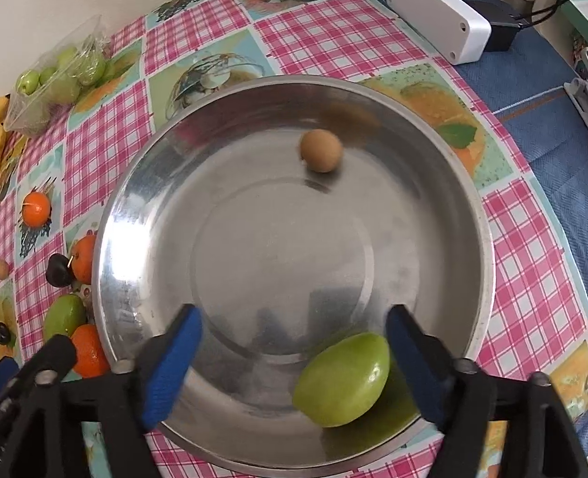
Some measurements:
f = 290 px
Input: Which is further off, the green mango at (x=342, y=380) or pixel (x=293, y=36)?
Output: pixel (x=293, y=36)
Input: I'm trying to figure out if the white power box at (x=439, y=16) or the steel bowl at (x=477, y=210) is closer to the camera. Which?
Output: the steel bowl
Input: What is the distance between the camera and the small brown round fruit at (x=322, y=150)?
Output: 16.4cm
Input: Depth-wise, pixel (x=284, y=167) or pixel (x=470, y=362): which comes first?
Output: pixel (x=470, y=362)
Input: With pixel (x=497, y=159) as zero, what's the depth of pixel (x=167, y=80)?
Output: 7.1cm
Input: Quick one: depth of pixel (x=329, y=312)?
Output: 15.8cm
